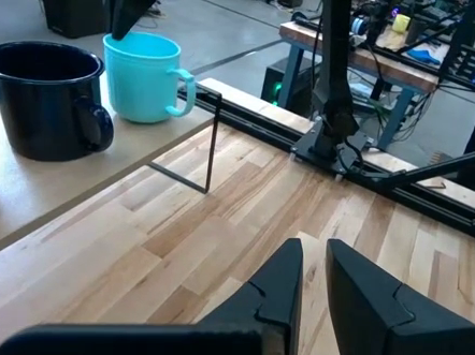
1. Okay so which is closer to the fingers, the teal mug at <145, 73> or the handle at <95, 108>?
the handle
2. Where is the black mug at <59, 114> relative to my fingertips, in my own frame? In cm, please.
22.8 centimetres left, 1.7 centimetres up, 23.8 centimetres forward
